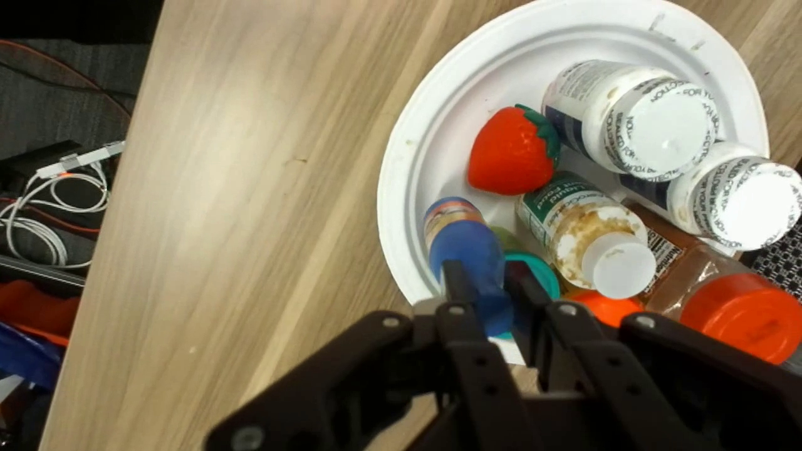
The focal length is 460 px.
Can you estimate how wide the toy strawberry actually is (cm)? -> Roughly 4.3 cm.
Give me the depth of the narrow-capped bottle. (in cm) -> Roughly 20.3 cm.
